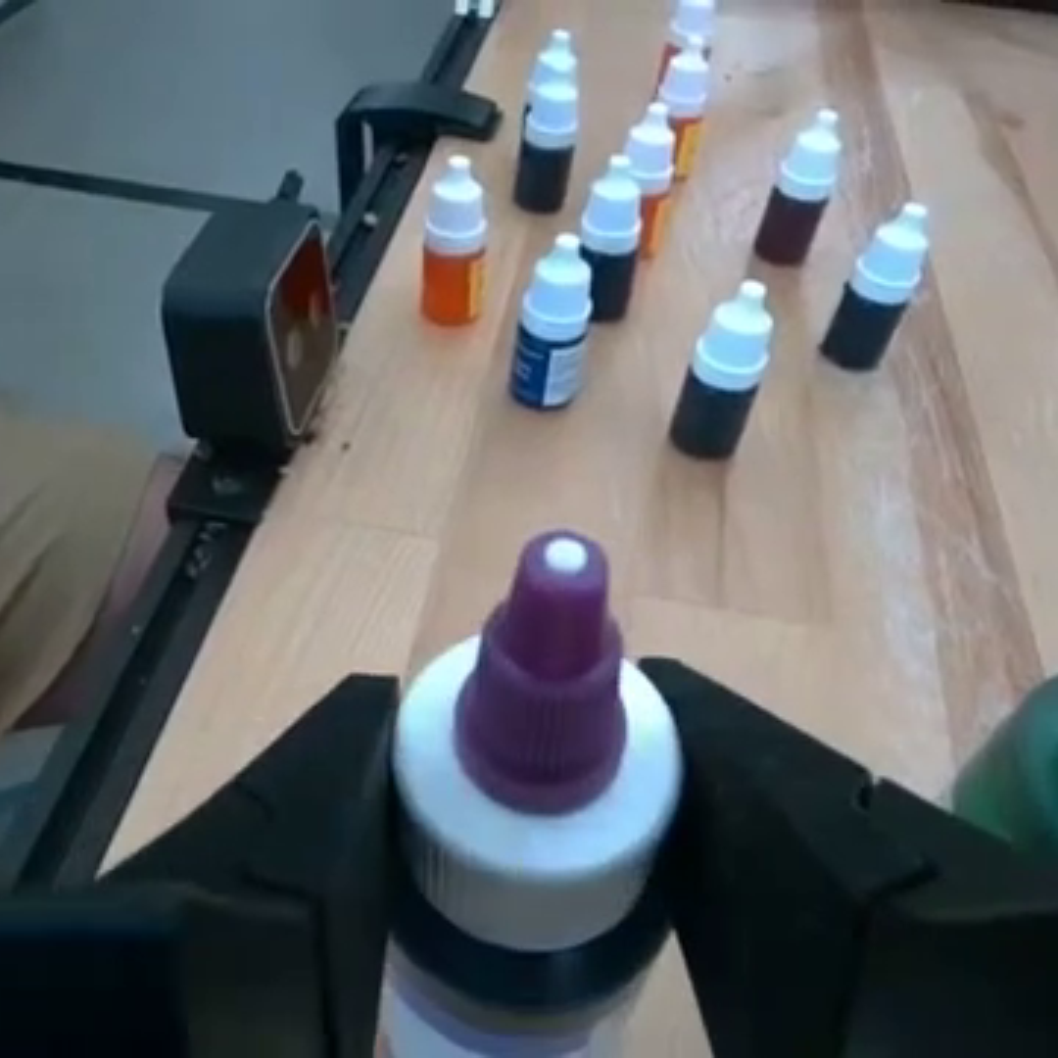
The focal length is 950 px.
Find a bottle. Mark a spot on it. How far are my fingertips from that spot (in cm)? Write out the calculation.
Where the fingertips would meet: pixel (520, 695), depth ≈ 10.9 cm
Bottle: pixel (556, 304), depth ≈ 24.4 cm
Ahead = object depth - fingertip depth = 24.4 - 10.9 = 13.5 cm
Right of the fingertips ≈ 2.2 cm
Down from the fingertips ≈ -7.7 cm
Total distance = √(ahead² + right² + down²) = √(13.5² + 2.2² + (-7.7)²) = 15.7 cm
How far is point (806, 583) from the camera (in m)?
0.228
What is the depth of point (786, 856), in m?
0.070
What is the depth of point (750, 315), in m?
0.231
